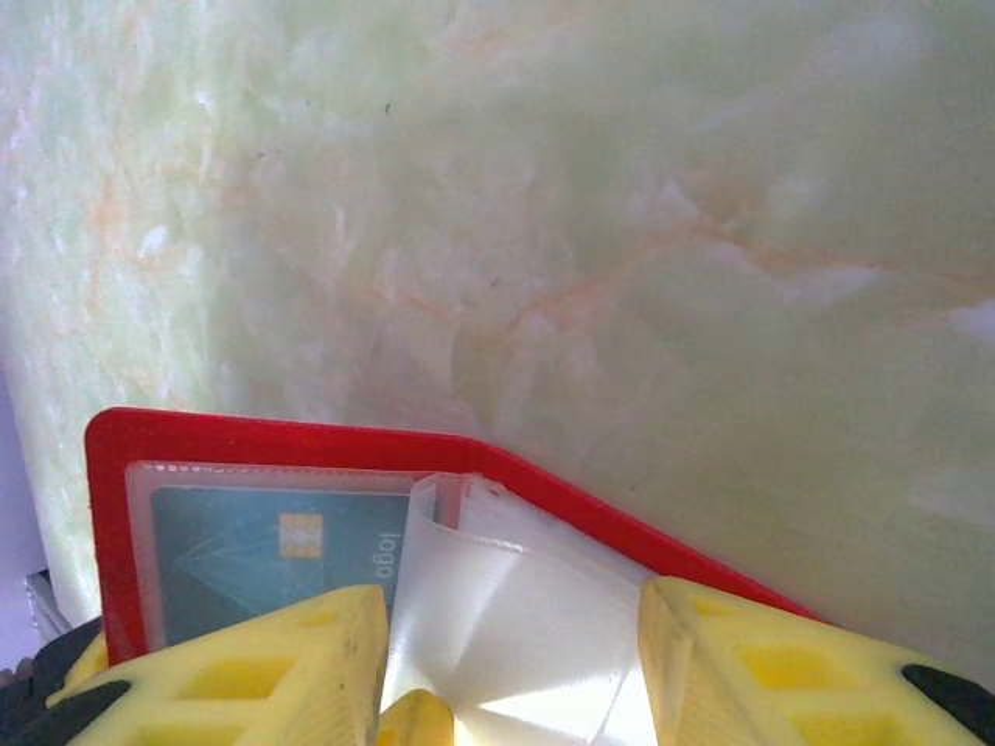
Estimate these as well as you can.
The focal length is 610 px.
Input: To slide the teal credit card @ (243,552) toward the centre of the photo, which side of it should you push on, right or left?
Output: Left
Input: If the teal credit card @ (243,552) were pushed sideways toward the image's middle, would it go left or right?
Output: Right
